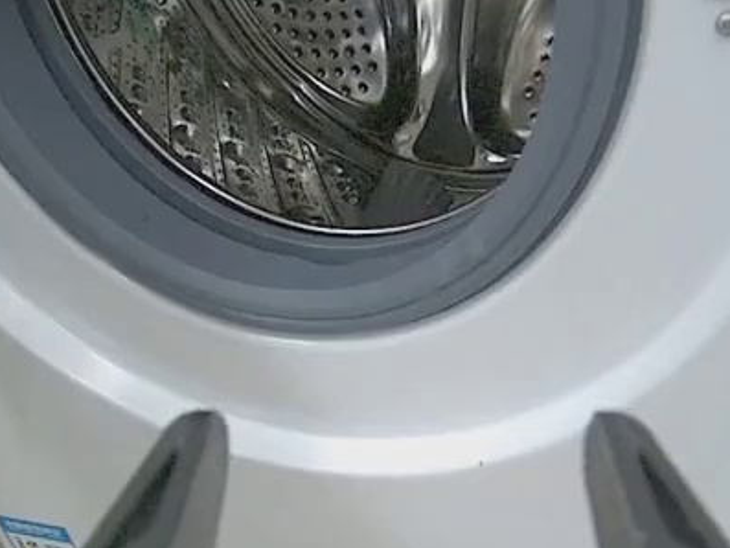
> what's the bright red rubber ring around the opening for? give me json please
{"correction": "the ring around the opening is grey, not bright red", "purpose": "it's a door seal that keeps water in"}
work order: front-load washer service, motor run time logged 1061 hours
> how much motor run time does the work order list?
the work order lists 1061 hours of motor run time.
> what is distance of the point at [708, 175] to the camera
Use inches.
13.9
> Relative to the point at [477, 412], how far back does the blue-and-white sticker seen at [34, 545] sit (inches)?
8.2
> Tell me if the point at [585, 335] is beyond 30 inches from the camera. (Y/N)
N.
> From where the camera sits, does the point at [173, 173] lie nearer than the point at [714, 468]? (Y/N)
N.
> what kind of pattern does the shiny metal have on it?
it's dotted with lots of small holes.
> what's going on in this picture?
a gripper's two grey fingers are in front of a white front-loading washing machine, with its opening uncovered so you can see into the metal drum.
